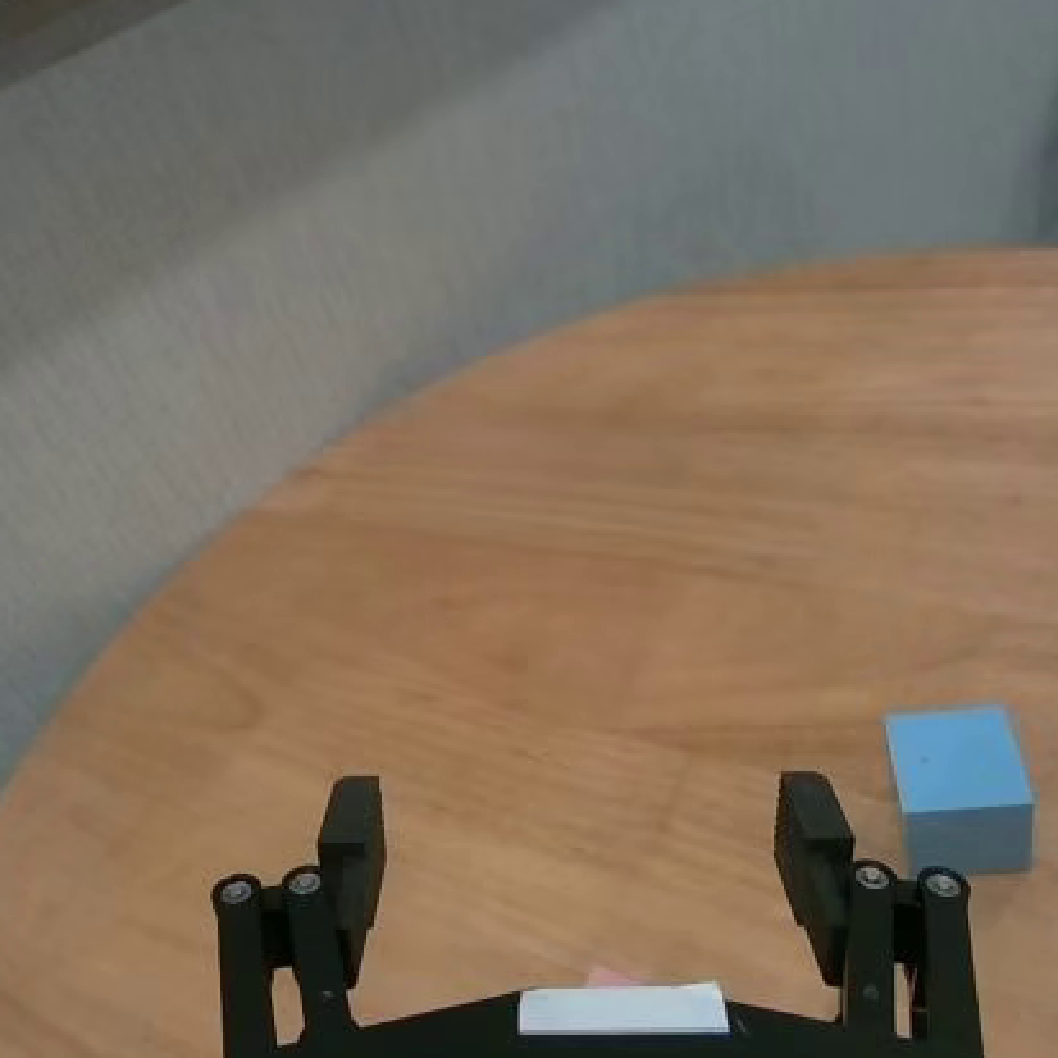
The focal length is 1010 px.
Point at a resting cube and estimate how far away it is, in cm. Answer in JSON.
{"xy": [956, 764], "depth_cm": 24.8}
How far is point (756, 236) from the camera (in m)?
0.739
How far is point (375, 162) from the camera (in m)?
0.501
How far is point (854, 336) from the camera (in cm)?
45.2
